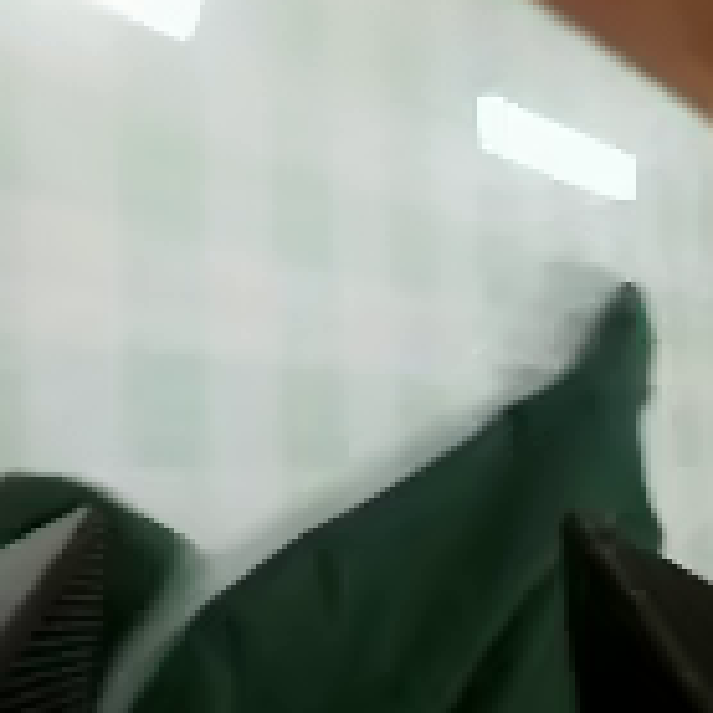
Based on this photo, what's the distance between point (284, 269) and point (284, 151)? (in inches)
Around 1.7 inches.
Please compute the straight-line distance between point (489, 100) and point (520, 310). (in inches)
Around 4.0 inches.
Need to know how much deeper point (520, 310) is than point (284, 269). (in inches)
Around 5.6 inches.
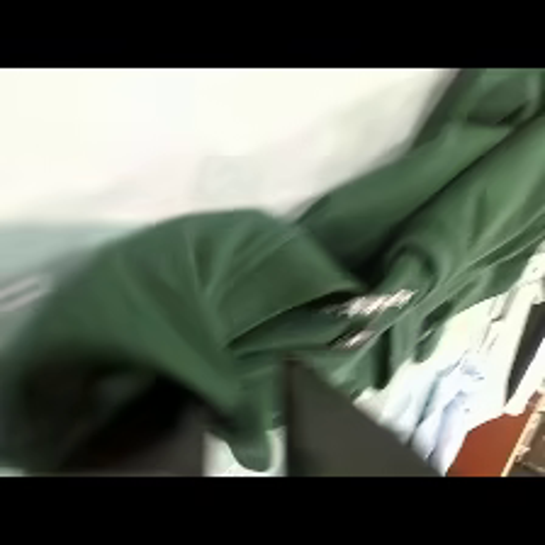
Based on this photo, what's the distance between point (341, 200) and point (144, 122)? (in inches)
Around 4.5 inches.
Please compute the straight-line distance between point (307, 132) and point (40, 127). (in inches)
Around 4.5 inches.
Need to know how much deeper point (307, 132) is than point (40, 127). (in inches)
Around 3.6 inches.
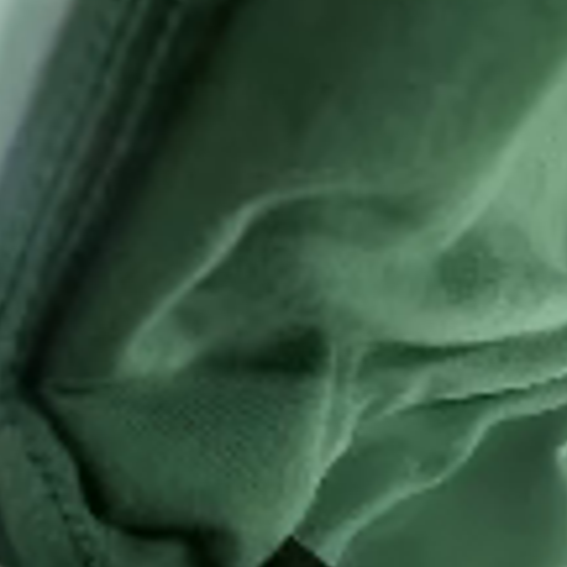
Based on this photo, what's the distance between point (144, 118) and point (175, 196)? (in inches)
Around 0.3 inches.
Please compute the straight-line distance between point (181, 202) and point (13, 354). (in inches)
Around 0.9 inches.
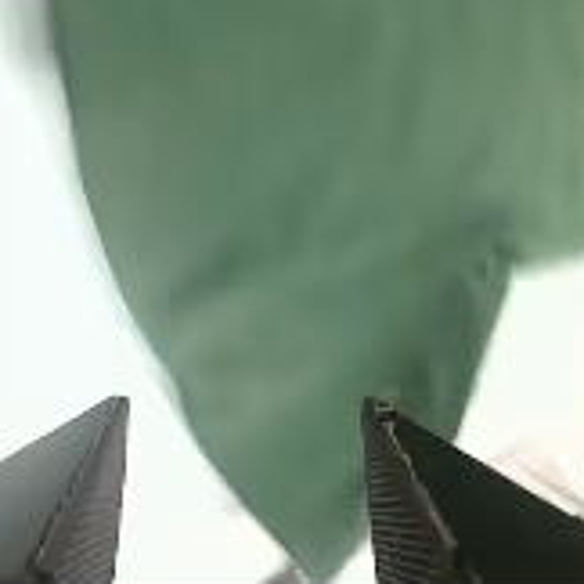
Based on this photo, what's the distance between point (459, 19) and point (567, 95)? (in inches)
Around 4.2 inches.
Please compute the straight-line distance between point (434, 149) and point (73, 239). (in inches)
Around 6.3 inches.
